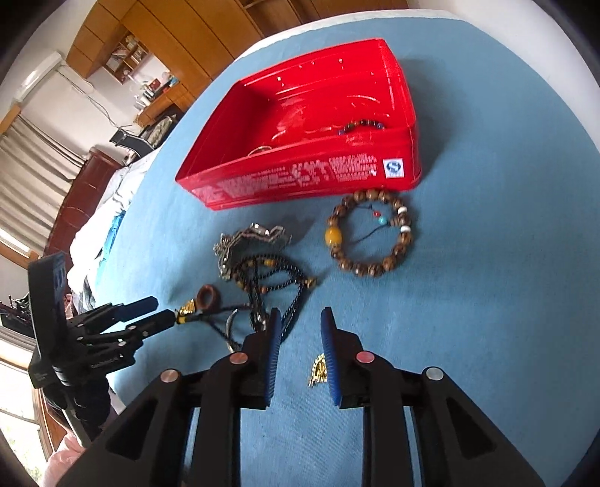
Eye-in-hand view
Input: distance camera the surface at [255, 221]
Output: Around 9.3 in
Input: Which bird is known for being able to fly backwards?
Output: The hummingbird
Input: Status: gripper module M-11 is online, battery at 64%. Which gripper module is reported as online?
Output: The module reported as online is M-11.
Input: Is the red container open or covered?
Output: Open at the top
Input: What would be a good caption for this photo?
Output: Black grippers reach toward beaded jewellery lying beside a red box on a blue surface.
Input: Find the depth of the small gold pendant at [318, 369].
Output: Around 6.0 in
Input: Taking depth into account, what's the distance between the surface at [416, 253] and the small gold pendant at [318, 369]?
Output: Around 4.4 in
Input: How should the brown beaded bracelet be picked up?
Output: Grip it gently by a few beads and lift slowly so the string isn't strained.
